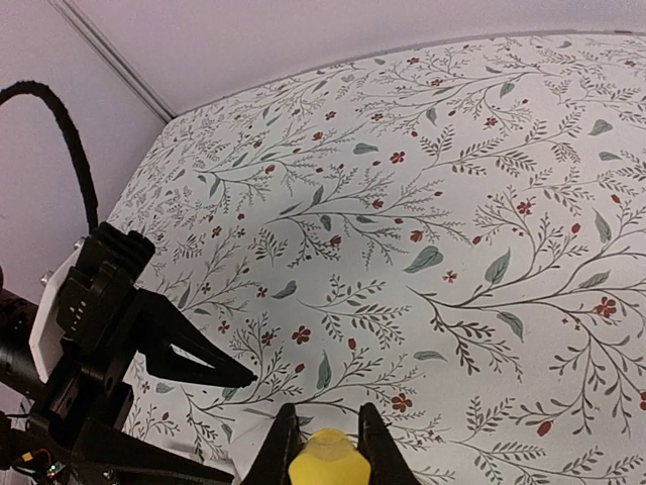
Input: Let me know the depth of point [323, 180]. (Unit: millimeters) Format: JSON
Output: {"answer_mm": 377}
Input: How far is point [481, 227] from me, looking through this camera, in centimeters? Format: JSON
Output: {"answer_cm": 26.2}
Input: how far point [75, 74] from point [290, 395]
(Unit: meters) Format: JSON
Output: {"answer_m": 0.793}
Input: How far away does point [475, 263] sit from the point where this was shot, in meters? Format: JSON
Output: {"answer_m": 0.250}
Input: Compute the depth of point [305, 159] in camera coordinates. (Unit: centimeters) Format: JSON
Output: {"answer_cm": 41.3}
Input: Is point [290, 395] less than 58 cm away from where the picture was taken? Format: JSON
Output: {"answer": true}
